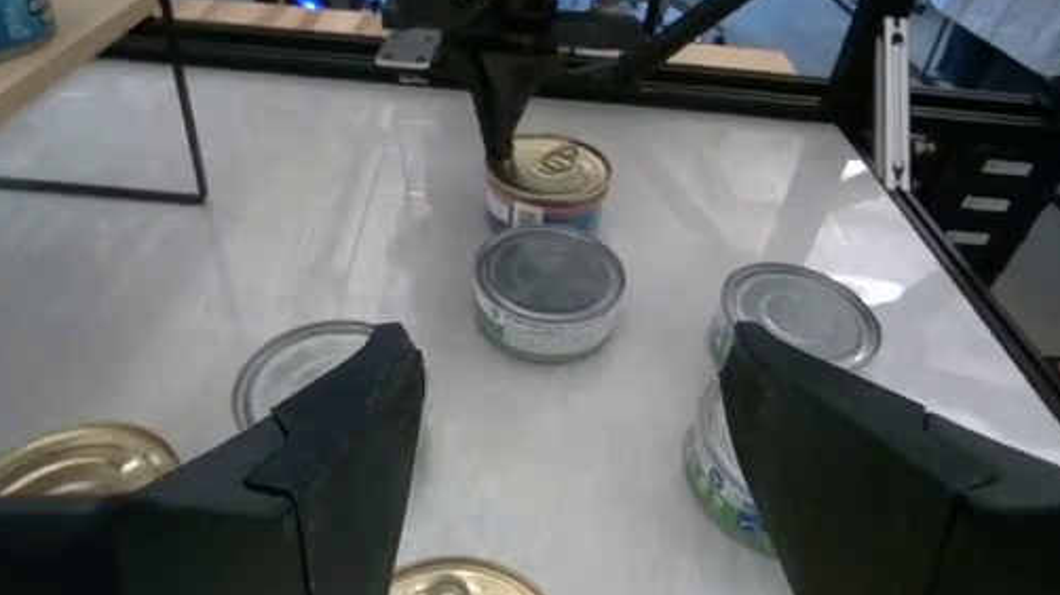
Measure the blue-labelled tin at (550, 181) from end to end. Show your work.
Real size ≈ 8.0 cm
Opposite edges: (486, 180), (609, 183)
Apparent size = √((609 - 486)² + (183 - 180)²) = 123 px
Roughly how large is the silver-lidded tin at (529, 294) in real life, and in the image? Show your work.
Real size ≈ 8.0 cm
Opposite edges: (476, 294), (621, 294)
Apparent size = 621 - 476 = 145 px
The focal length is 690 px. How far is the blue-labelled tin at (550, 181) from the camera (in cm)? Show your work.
Depth = focal length × real size / apparent size = 690 × 8.0 / 123 = 44.9 cm
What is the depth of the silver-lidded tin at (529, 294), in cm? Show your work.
Depth = focal length × real size / apparent size = 690 × 8.0 / 145 = 38.1 cm
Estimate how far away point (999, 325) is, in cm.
43.5
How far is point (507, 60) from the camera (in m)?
0.429
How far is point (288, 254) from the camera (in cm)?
43.3
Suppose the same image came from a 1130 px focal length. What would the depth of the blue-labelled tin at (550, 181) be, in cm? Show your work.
Depth = focal length × real size / apparent size = 1130 × 8.0 / 123 = 73.5 cm
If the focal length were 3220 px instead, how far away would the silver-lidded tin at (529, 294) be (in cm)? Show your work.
Depth = focal length × real size / apparent size = 3220 × 8.0 / 145 = 177.7 cm
